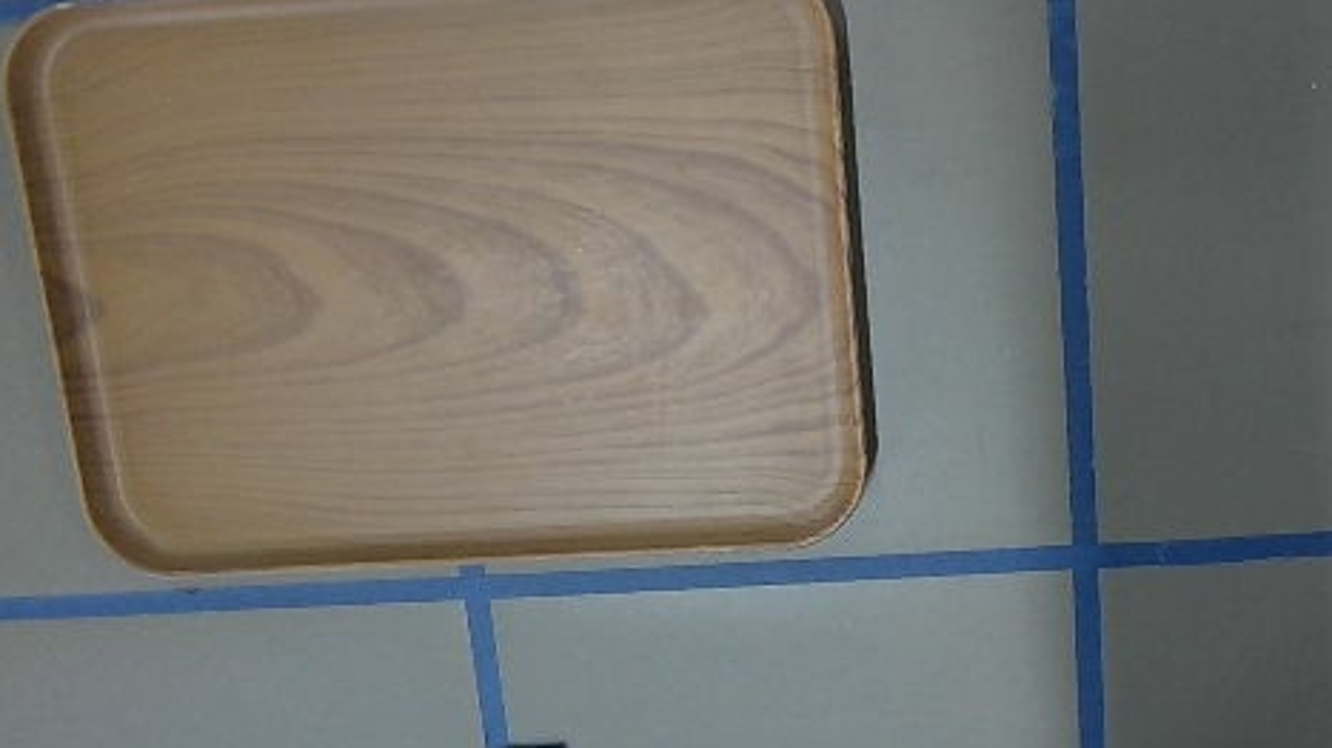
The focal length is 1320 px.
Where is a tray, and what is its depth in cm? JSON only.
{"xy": [429, 264], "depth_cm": 50.5}
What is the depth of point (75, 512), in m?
0.535
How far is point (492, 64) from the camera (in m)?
0.488
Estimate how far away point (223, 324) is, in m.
0.515
